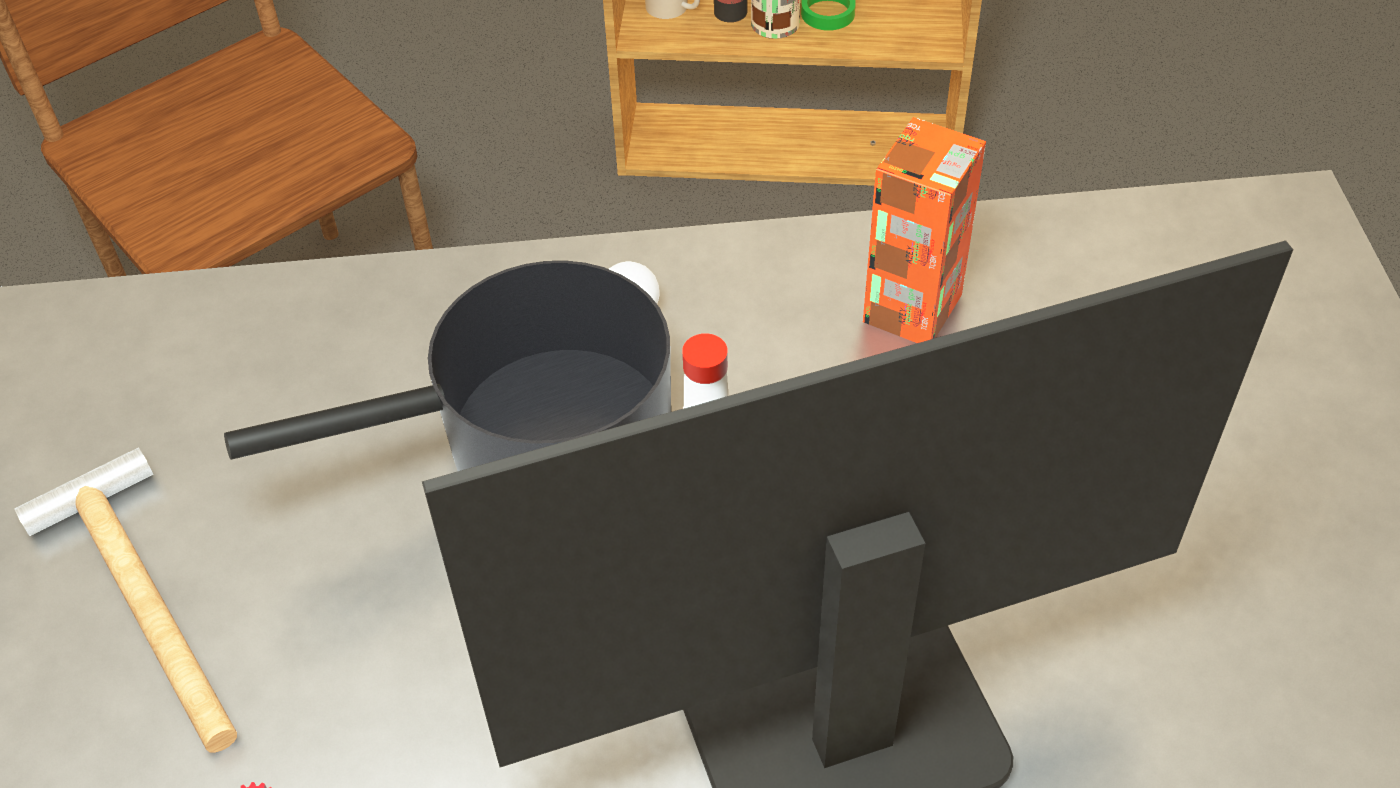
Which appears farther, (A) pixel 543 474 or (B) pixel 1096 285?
(B) pixel 1096 285

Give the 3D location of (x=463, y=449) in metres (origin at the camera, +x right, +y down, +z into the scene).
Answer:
(-0.194, 0.046, 1.274)

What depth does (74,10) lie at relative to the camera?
2.26m

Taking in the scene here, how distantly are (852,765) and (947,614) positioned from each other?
0.486 ft

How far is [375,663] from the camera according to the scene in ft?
4.02

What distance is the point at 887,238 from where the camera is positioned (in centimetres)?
134.8

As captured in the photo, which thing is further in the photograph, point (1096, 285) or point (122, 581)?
point (1096, 285)

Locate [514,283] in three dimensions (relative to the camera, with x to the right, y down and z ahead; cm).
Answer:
(-16.1, -9.6, 134.9)

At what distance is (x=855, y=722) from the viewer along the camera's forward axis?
1.11 meters

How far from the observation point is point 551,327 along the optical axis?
1.40 meters

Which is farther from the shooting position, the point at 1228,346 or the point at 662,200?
the point at 662,200

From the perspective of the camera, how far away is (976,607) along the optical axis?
3.600 feet

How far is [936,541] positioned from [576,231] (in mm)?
1926

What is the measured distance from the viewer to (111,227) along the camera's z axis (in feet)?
7.32

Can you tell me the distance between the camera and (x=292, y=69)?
244.7 centimetres

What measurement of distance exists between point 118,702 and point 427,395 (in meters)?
0.34

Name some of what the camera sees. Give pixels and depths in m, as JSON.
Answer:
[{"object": "monitor", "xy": [834, 532], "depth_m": 0.959}, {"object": "box", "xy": [921, 229], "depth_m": 1.319}]

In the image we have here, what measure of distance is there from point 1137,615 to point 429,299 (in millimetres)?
703
